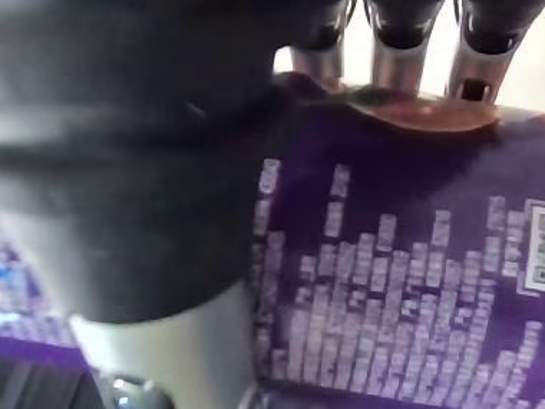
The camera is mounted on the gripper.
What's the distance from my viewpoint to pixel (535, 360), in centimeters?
Around 7.7 cm
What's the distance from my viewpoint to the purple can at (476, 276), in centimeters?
Around 7.7 cm
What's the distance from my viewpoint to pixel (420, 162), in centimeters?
Around 8.3 cm
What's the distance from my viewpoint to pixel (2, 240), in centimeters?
Around 8.8 cm
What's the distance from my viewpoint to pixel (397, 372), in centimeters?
Around 8.4 cm
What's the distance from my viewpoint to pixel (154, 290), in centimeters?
Around 6.2 cm
